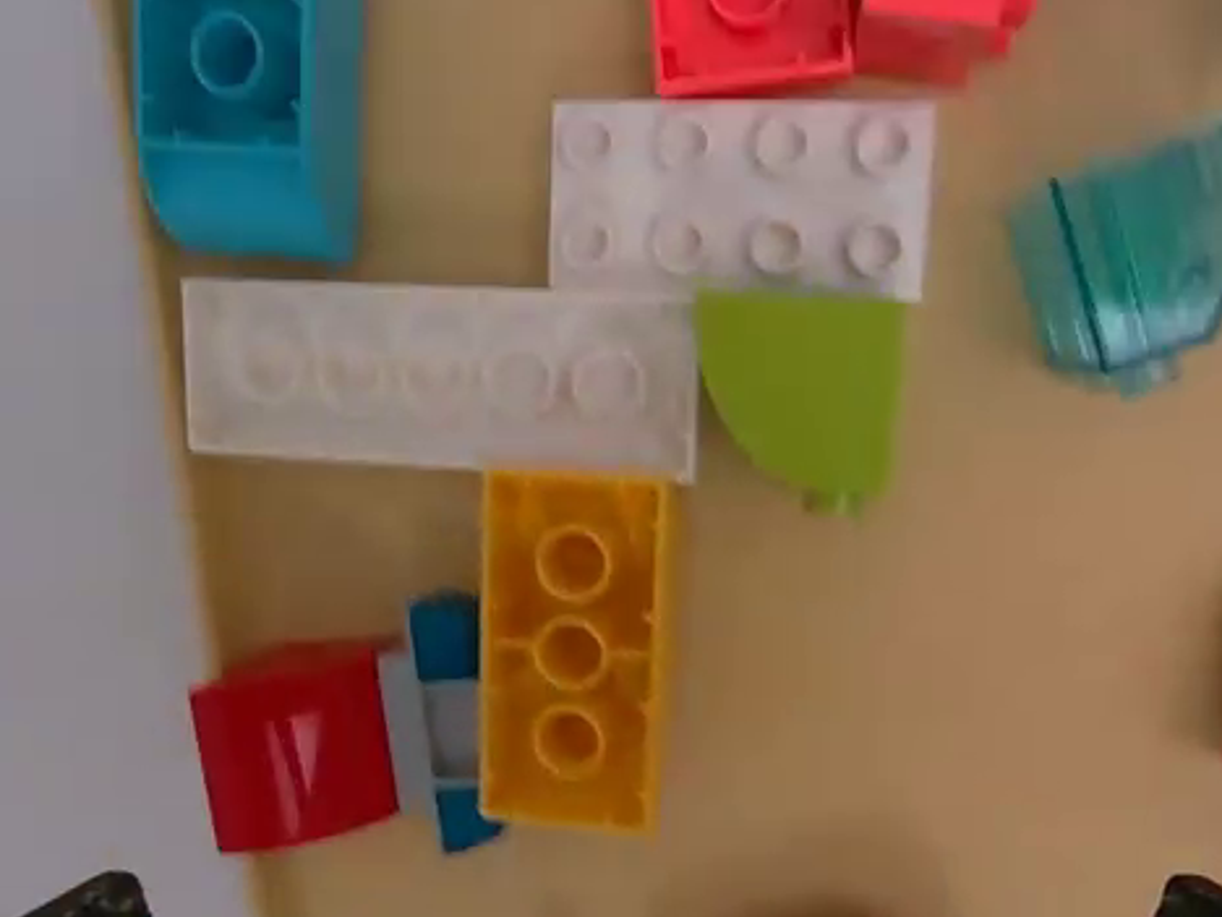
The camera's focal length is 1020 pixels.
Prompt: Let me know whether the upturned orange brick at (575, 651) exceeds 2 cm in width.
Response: Yes.

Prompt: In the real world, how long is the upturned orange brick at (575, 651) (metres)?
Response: About 0.063 m.

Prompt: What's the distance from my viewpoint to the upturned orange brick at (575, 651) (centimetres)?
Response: About 18.5 cm.

